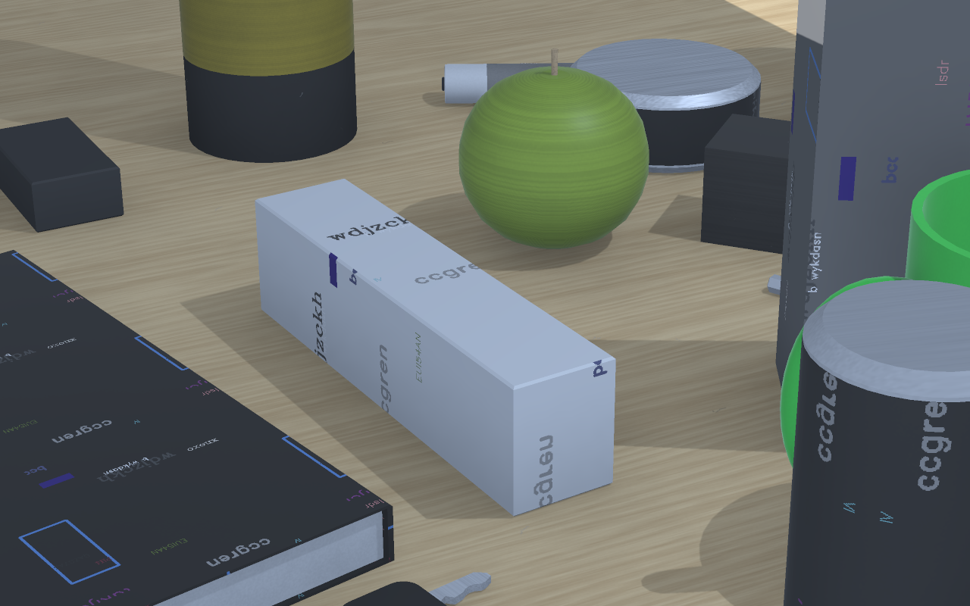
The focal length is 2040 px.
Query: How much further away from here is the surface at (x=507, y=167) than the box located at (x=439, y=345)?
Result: 130 mm
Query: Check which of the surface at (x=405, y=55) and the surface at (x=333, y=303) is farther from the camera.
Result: the surface at (x=405, y=55)
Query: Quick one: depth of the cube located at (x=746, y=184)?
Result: 793 mm
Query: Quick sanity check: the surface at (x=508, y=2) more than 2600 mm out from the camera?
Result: no
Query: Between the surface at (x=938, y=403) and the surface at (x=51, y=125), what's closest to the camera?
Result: the surface at (x=938, y=403)
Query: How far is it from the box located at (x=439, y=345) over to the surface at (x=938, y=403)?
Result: 244 mm
